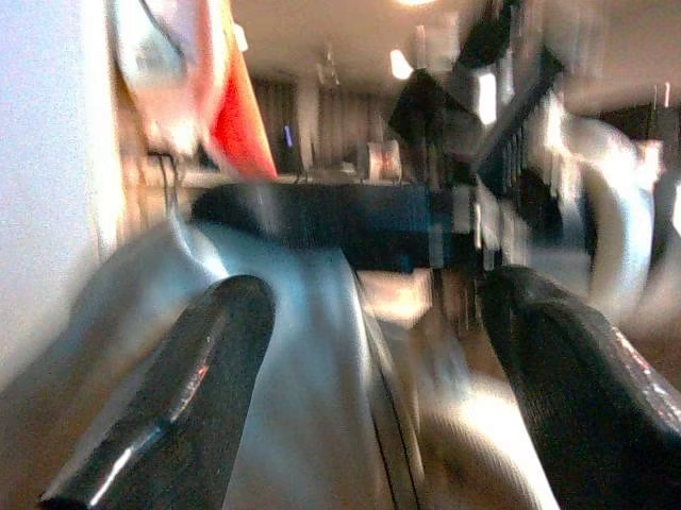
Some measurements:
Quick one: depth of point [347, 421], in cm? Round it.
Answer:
11 cm
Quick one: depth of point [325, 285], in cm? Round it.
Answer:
11 cm
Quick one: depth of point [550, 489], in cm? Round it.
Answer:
7 cm
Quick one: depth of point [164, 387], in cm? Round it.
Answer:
6 cm
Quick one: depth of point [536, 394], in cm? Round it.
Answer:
8 cm
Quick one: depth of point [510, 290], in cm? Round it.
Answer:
9 cm
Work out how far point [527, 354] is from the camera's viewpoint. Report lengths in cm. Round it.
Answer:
8 cm
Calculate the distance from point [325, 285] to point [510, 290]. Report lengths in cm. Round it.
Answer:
5 cm
